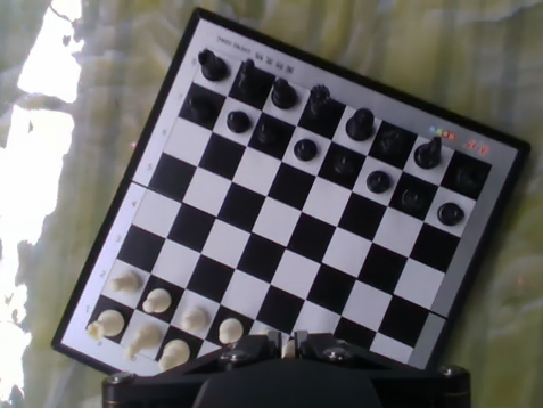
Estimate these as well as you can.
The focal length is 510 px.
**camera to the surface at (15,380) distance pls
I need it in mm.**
328 millimetres

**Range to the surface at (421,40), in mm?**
306 millimetres

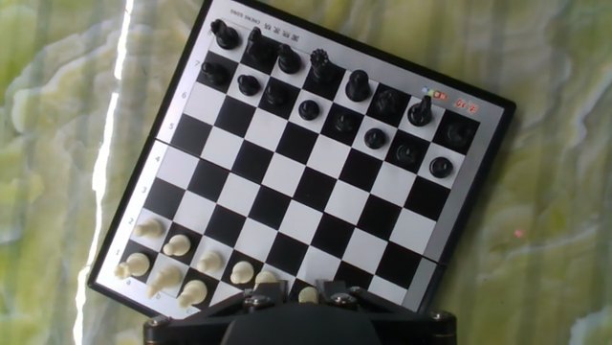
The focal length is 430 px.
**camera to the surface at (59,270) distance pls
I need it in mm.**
307 millimetres

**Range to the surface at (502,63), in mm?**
282 millimetres

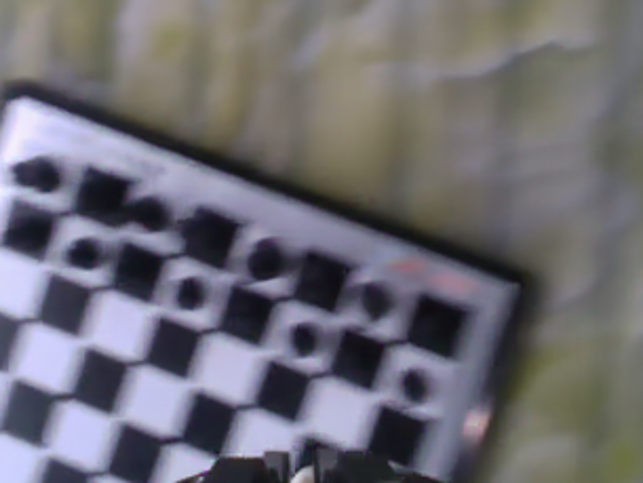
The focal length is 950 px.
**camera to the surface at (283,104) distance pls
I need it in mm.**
366 millimetres

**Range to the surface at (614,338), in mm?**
360 millimetres

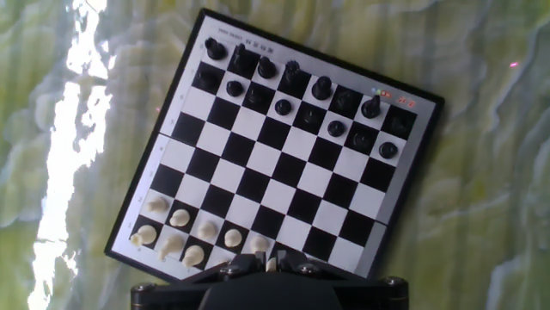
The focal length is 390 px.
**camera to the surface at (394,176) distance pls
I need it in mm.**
307 millimetres

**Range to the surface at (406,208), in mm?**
321 millimetres

